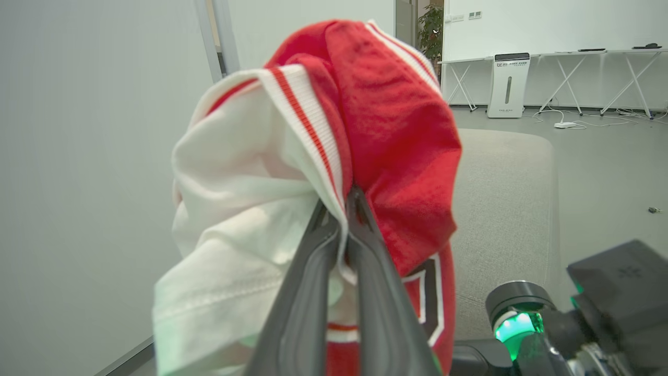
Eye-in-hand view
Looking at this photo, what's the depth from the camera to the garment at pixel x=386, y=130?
8.8 cm
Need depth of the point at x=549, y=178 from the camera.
67.6 cm
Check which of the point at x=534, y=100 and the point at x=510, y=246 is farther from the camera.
the point at x=534, y=100
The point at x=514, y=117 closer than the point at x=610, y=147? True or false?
false
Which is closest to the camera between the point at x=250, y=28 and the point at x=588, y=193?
the point at x=250, y=28
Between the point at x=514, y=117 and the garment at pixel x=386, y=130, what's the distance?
341.3 cm
